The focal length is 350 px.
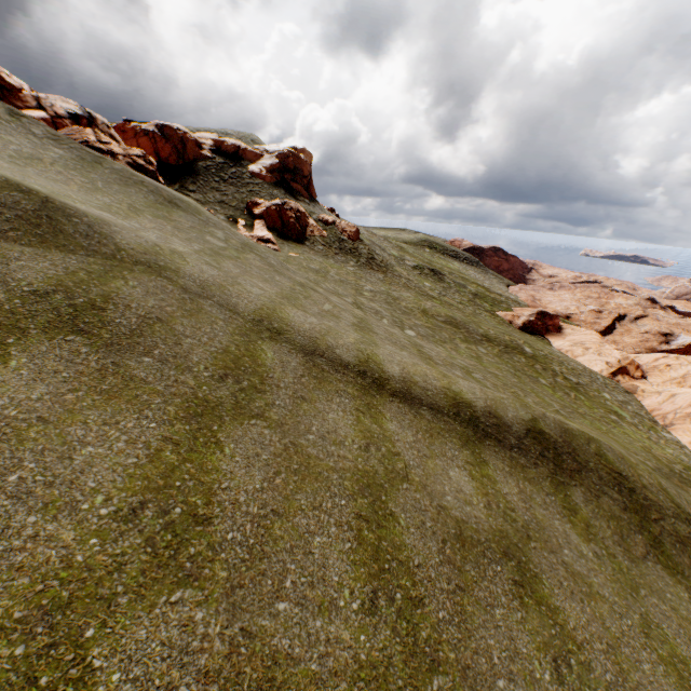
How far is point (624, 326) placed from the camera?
59.5m

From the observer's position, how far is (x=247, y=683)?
3.34 m

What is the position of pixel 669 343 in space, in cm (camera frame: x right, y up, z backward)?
(4833, 24, -5147)

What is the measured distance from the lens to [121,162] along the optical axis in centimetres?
1920

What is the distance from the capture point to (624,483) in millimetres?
11992

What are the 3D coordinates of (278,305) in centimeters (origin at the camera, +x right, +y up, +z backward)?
(-218, 131, -1116)

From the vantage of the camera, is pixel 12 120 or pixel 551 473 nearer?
pixel 551 473

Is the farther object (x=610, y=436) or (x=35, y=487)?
(x=610, y=436)

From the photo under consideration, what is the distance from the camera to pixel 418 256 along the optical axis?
63.0 meters

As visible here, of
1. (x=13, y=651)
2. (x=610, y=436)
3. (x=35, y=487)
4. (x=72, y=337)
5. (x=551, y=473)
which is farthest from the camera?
(x=610, y=436)

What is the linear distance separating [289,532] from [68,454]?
9.89ft

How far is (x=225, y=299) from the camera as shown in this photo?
9461mm

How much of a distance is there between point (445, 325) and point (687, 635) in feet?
77.5

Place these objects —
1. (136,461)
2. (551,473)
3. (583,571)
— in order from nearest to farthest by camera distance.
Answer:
(136,461), (583,571), (551,473)

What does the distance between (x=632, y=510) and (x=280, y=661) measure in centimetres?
1242

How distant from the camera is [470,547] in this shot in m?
6.44

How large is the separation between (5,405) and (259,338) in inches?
191

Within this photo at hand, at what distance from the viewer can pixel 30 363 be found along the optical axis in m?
5.13

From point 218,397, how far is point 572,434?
1277 centimetres

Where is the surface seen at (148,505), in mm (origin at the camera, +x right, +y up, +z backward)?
(-2417, -1967, -4238)

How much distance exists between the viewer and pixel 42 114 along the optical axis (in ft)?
67.6

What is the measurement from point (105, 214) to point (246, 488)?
9971 millimetres

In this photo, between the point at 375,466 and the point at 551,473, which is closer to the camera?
the point at 375,466
